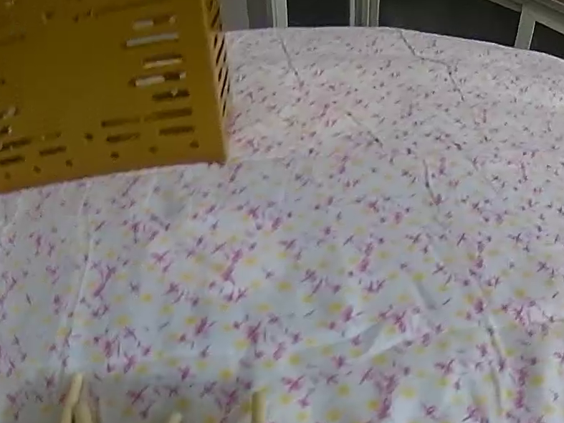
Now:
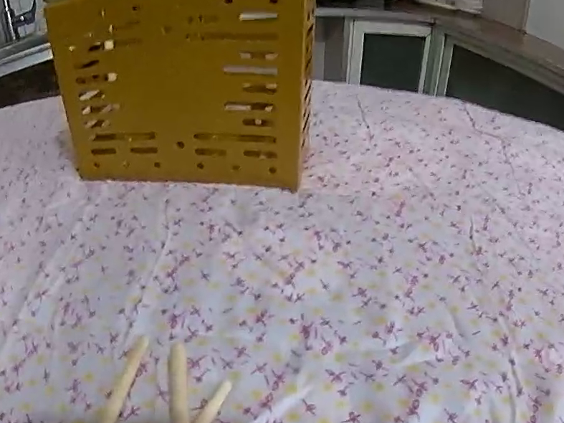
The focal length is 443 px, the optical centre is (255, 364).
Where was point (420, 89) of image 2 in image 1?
[351, 20]
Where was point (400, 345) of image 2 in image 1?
[362, 333]
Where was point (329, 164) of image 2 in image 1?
[258, 124]
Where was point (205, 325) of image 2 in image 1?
[142, 347]
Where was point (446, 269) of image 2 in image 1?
[404, 228]
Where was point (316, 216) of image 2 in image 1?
[249, 189]
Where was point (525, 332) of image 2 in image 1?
[501, 290]
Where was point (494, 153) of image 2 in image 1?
[441, 81]
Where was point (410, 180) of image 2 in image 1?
[351, 127]
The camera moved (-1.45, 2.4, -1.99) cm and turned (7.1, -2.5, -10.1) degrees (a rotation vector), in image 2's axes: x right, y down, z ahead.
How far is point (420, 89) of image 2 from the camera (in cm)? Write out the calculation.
Match in image 1: (351, 20)
Lens distortion: too large to triangulate
Depth ≈ 111.6 cm
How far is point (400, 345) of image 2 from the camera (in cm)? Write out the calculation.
Match in image 1: (362, 333)
Lens distortion: too large to triangulate
Depth ≈ 18.0 cm
